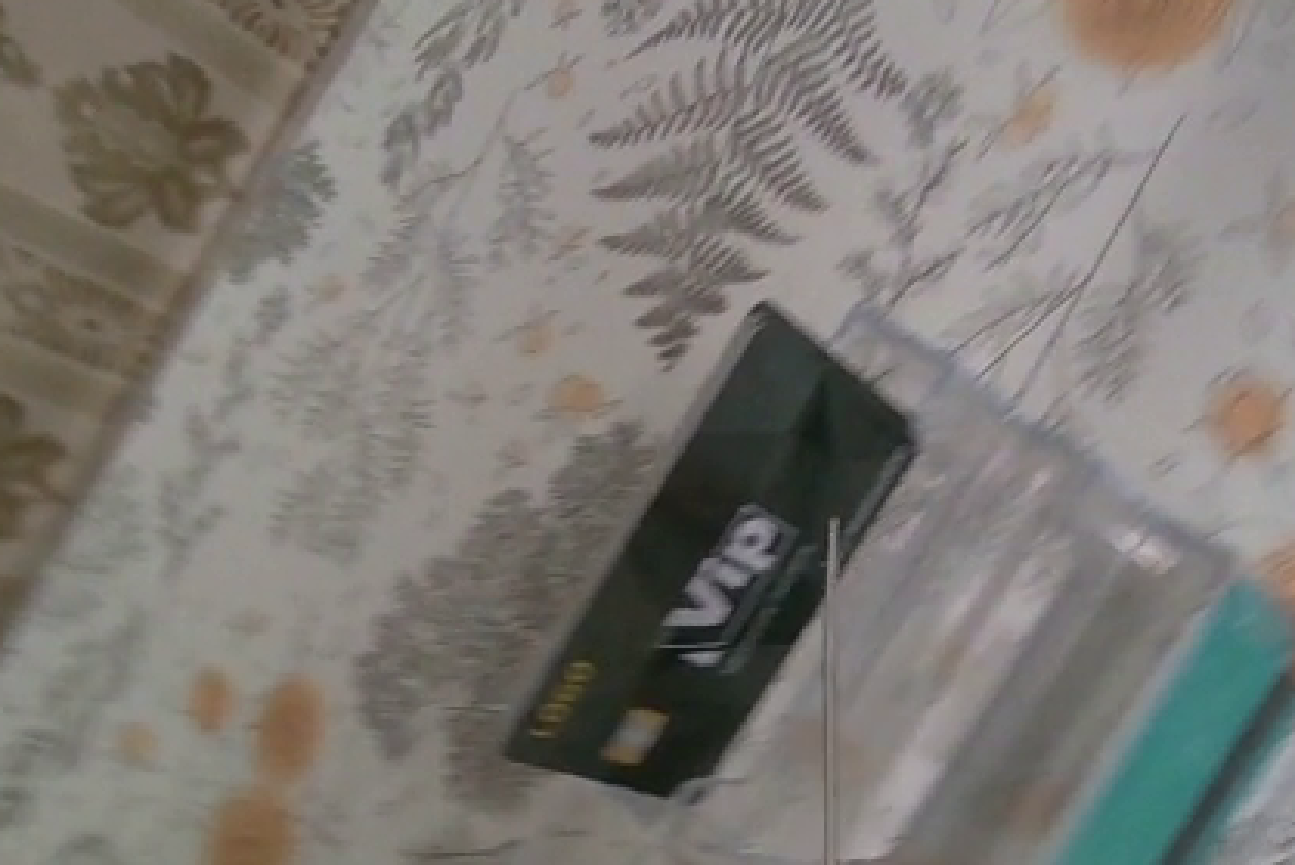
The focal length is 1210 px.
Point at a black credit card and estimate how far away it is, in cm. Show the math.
Pixel: (711, 590)
Edges: (600, 780), (842, 365)
Apparent size = √((842 − 600)² + (780 − 365)²) = 480 px
True size ≈ 8.7 cm
Distance from the camera = focal length × true size / apparent size = 1210 × 8.7 / 480 = 21.9 cm
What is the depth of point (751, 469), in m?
0.211
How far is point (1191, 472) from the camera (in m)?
0.284
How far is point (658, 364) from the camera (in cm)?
35.4
